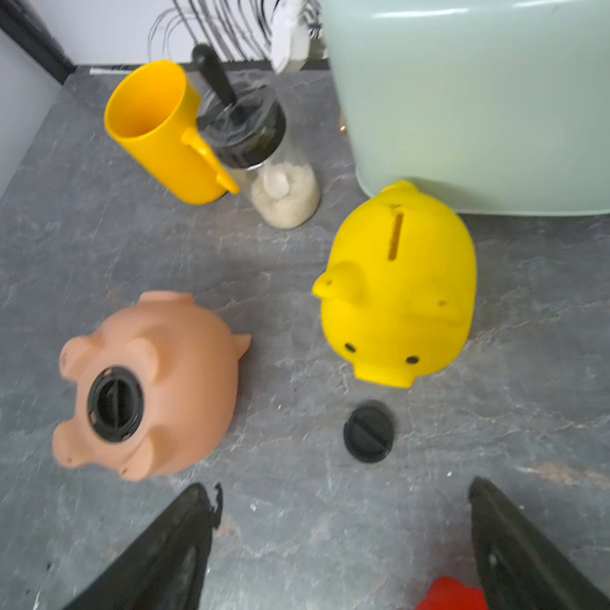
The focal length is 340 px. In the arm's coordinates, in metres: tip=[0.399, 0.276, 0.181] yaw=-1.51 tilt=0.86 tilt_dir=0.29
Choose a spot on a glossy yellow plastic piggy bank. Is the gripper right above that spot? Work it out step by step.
Glossy yellow plastic piggy bank: at (394, 288)
Going straight down, the gripper lands at: (399, 467)
Offset right in the image ≈ 0.013 m
Offset up in the image ≈ 0.084 m
Image right, in the arm's axes = (cos(yaw), sin(yaw)) = (cos(-1.51), sin(-1.51)) = (0.061, -0.998)
Image up, in the arm's axes = (-sin(yaw), cos(yaw)) = (0.998, 0.061)
Move = offset right · image right + offset up · image up = 0.013 · (0.061, -0.998) + 0.084 · (0.998, 0.061) = (0.085, -0.008) m
Target = tip + move = (0.399, 0.276) + (0.085, -0.008) = (0.484, 0.268) m
Length of the move = √(0.085² + (-0.008)²) = 0.085 m
Lined up (within 0.02 m)? 0.085 ≥ 0.02, so no
